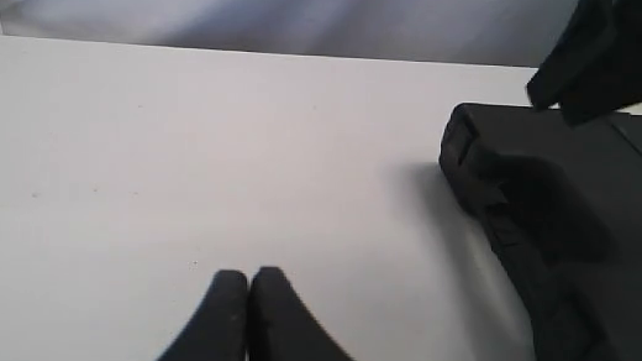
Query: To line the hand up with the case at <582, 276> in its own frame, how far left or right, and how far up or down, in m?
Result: The sideways and vertical offset from the gripper's axis to the case at <582, 276> is 0.169 metres right and 0.085 metres down.
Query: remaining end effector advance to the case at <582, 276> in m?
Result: The case at <582, 276> lies ahead of the gripper tips, along the gripper axis, by 0.172 metres.
